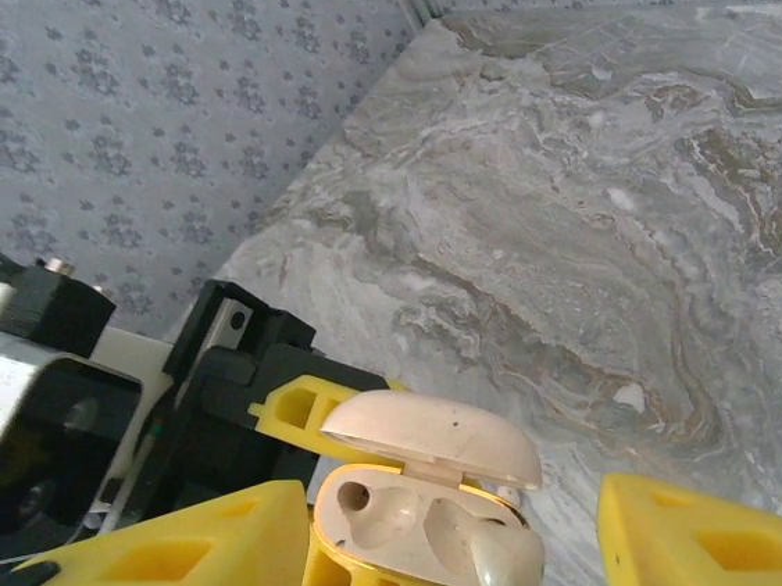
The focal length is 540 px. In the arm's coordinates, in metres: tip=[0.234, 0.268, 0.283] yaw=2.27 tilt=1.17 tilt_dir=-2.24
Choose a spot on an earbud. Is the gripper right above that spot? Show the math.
Earbud: pixel (507, 553)
Spot straight below the gripper: (512, 545)
Offset right in the image ≈ -0.002 m
Offset up in the image ≈ -0.001 m
Image right, in the arm's axes = (cos(yaw), sin(yaw)) = (cos(2.27), sin(2.27)) = (-0.644, 0.765)
Image up, in the arm's axes = (-sin(yaw), cos(yaw)) = (-0.765, -0.644)
Move = offset right × image right + offset up × image up = -0.002 × (-0.644, 0.765) + (-0.001) × (-0.765, -0.644) = (0.002, -0.001) m
Goal = tip + move = (0.234, 0.268) + (0.002, -0.001) = (0.236, 0.267) m
Length of the move = √(0.002² + (-0.001)²) = 0.002 m
Lined up (within 0.02 m)? 0.002 < 0.02, so yes
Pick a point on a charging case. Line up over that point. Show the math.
Charging case: pixel (406, 520)
Spot straight below the gripper: (512, 545)
Offset right in the image ≈ -0.026 m
Offset up in the image ≈ 0.009 m
Image right, in the arm's axes = (cos(yaw), sin(yaw)) = (cos(2.27), sin(2.27)) = (-0.644, 0.765)
Image up, in the arm's axes = (-sin(yaw), cos(yaw)) = (-0.765, -0.644)
Move = offset right × image right + offset up × image up = -0.026 × (-0.644, 0.765) + 0.009 × (-0.765, -0.644) = (0.010, -0.026) m
Goal = tip + move = (0.234, 0.268) + (0.010, -0.026) = (0.244, 0.242) m
Length of the move = √(0.010² + (-0.026)²) = 0.028 m
Lined up before moving (within 0.02 m)? 0.028 ≥ 0.02, so no
